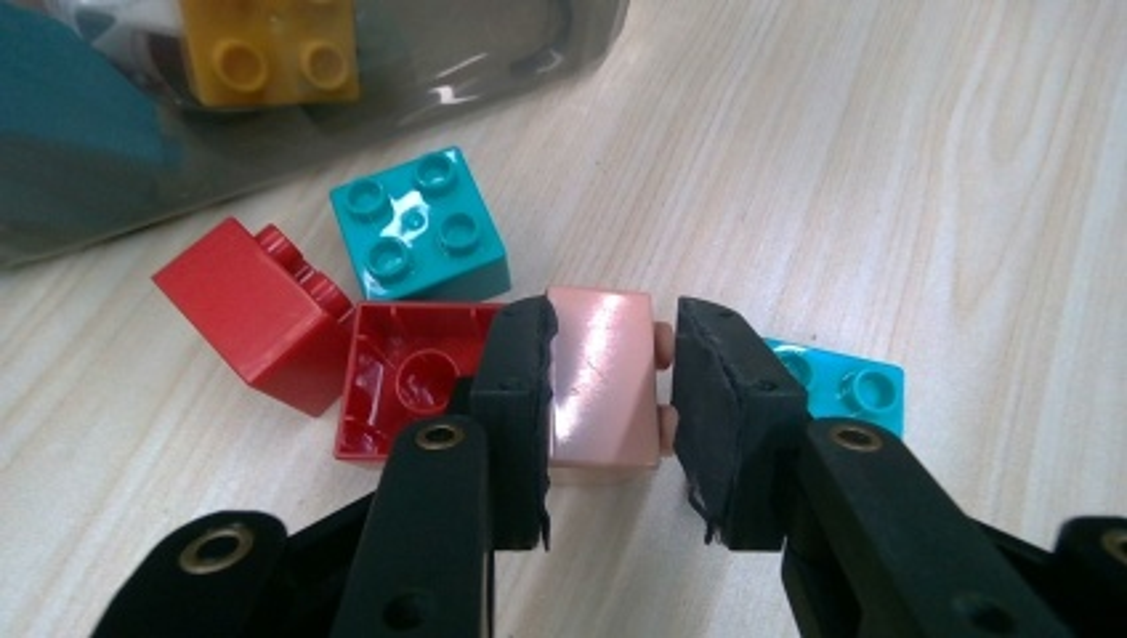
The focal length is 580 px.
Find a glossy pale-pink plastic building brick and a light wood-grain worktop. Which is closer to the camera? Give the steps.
Glossy pale-pink plastic building brick: at (602, 381), depth ≈ 9.7 cm
Light wood-grain worktop: at (865, 171), depth ≈ 15.6 cm
Compare the depths: 9.7 < 15.6
Closer to the camera: glossy pale-pink plastic building brick
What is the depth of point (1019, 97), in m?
0.165
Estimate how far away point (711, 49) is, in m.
0.171
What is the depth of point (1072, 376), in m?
0.137
